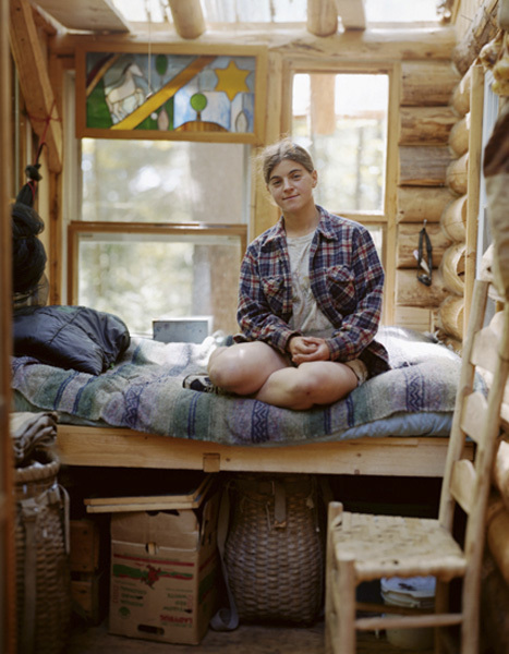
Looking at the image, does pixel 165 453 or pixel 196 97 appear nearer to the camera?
pixel 165 453

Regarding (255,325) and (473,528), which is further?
(255,325)

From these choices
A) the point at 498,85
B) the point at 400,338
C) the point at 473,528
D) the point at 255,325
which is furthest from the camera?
the point at 400,338

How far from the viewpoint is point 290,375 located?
2422 mm

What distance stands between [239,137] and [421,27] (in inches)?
55.0

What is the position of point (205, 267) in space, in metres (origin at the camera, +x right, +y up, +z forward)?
(-0.33, 0.40, 4.41)

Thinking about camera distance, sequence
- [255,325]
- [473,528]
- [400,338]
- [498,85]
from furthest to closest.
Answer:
1. [400,338]
2. [255,325]
3. [498,85]
4. [473,528]

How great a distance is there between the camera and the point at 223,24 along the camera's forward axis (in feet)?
14.0

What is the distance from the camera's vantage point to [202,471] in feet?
9.57

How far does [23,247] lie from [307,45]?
2.31 m

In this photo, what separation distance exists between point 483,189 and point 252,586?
1.97 meters

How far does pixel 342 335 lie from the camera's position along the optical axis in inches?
100

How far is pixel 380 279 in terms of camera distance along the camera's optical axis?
266 centimetres

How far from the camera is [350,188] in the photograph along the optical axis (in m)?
4.38

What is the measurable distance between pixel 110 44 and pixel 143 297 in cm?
240

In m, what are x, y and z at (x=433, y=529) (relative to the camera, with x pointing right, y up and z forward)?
(0.55, -0.62, 1.99)

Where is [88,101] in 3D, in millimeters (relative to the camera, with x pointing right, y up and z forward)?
(-1070, 1454, 4191)

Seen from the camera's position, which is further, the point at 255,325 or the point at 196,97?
the point at 196,97

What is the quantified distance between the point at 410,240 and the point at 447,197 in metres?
0.35

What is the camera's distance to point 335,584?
197 cm

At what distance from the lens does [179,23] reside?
4.06 metres

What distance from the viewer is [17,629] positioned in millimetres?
2051

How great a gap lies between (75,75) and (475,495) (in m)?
3.63
